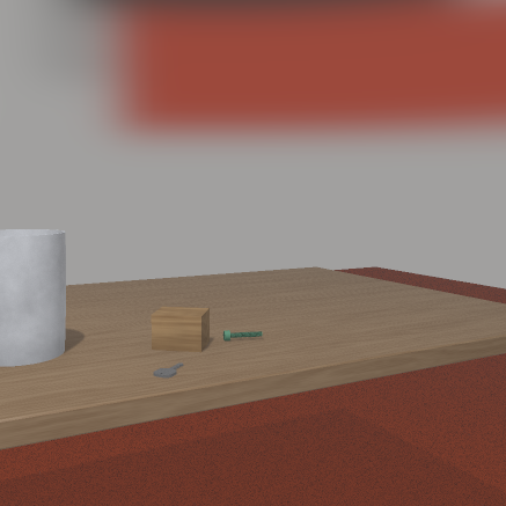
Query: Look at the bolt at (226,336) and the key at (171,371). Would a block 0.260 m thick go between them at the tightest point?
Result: No.
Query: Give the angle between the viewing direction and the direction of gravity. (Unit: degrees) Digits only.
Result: 84
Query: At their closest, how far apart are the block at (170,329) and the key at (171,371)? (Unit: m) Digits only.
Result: 0.059
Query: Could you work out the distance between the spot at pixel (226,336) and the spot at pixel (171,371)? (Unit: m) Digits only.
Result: 0.157
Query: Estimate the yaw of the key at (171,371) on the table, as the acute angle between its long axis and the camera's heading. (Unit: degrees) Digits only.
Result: 23
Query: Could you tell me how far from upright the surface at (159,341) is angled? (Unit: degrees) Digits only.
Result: 0
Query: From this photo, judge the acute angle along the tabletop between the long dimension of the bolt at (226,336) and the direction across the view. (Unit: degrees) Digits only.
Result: 14
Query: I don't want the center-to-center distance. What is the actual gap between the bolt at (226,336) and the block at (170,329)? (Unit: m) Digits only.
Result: 0.021
